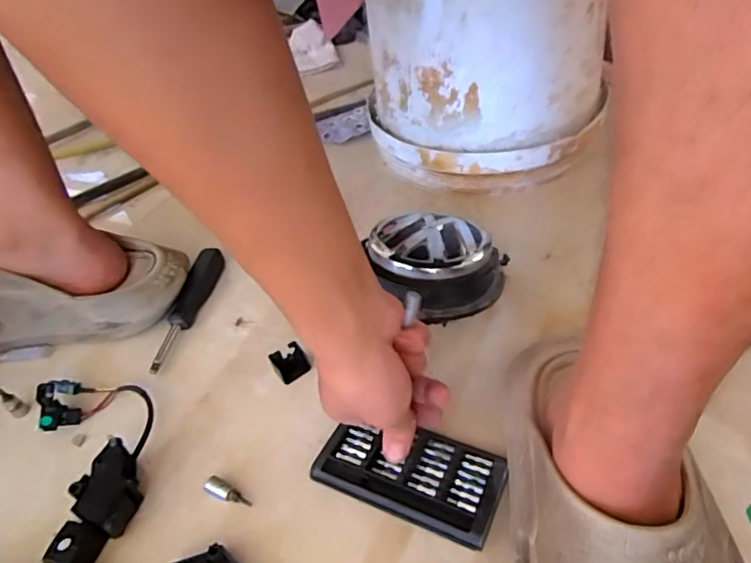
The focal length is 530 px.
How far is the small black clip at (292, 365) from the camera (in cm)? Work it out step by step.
Opposite edges: (274, 371), (306, 353)
Actual size across the line of sight: about 3.1 cm
Size in pixels = sqrt((306 - 274)^2 + (371 - 353)^2) = 37 px
Depth = focal length * actual size / size in pixels = 530 * 3.1 / 37 = 44.4 cm
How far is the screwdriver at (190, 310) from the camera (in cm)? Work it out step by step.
Opposite edges: (217, 248), (155, 374)
Actual size across the line of sight: about 13.3 cm
Size in pixels = sqrt((217 - 155)^2 + (374 - 248)^2) = 140 px
Depth = focal length * actual size / size in pixels = 530 * 13.3 / 140 = 50.4 cm
